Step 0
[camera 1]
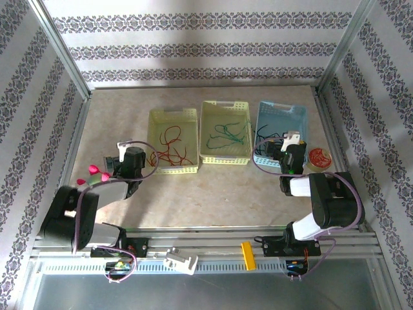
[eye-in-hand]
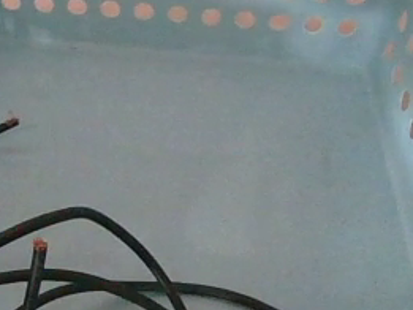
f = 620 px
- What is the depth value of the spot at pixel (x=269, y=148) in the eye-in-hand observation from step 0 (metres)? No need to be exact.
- 0.25 meters
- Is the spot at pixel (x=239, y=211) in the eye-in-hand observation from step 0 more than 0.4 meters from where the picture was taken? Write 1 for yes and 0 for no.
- 0
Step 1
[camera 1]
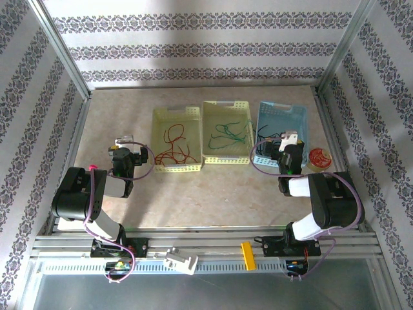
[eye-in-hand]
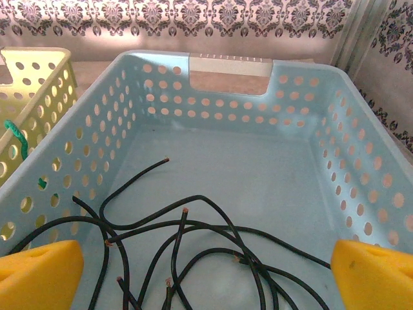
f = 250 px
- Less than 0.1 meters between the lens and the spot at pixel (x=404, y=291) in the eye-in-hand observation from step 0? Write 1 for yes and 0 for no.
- 0
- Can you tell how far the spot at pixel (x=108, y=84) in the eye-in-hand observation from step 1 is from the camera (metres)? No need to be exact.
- 0.21 meters
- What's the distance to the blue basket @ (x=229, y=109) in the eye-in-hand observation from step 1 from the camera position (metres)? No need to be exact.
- 0.27 meters
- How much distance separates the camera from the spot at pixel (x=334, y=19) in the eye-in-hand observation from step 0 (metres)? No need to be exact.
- 0.27 meters
